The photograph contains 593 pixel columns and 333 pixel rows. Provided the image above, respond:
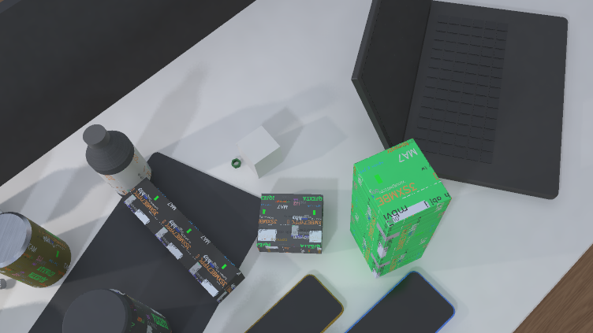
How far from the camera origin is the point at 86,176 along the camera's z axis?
2.495 ft

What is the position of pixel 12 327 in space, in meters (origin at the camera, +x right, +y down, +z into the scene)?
(-0.388, 0.219, 0.662)

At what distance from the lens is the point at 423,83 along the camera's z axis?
30.54 inches

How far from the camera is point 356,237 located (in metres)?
0.659

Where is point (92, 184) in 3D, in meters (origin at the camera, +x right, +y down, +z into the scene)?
(-0.314, 0.028, 0.753)

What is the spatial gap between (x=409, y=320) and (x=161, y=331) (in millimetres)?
309

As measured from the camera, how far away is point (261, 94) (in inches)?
31.68

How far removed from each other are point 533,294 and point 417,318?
6.03 inches

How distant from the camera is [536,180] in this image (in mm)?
687

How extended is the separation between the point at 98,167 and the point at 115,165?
2.3 cm

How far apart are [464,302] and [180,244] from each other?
1.241 ft

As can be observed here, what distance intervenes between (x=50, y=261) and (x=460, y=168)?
577mm

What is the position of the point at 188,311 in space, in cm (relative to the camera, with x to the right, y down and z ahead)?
(-14.4, 19.4, 65.1)

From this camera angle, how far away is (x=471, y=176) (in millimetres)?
698

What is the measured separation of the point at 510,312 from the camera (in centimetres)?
62.2

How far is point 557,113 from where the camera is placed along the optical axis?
732 mm

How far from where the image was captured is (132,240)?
0.704 metres
